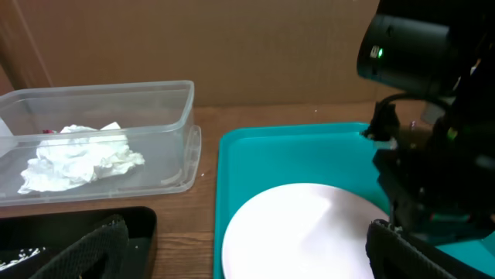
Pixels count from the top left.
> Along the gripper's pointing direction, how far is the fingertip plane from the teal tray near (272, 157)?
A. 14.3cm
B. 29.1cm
B
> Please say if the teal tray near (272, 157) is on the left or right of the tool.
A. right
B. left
A
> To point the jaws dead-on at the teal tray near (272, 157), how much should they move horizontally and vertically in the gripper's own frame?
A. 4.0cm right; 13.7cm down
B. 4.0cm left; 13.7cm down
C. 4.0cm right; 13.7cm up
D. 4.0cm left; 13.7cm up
A
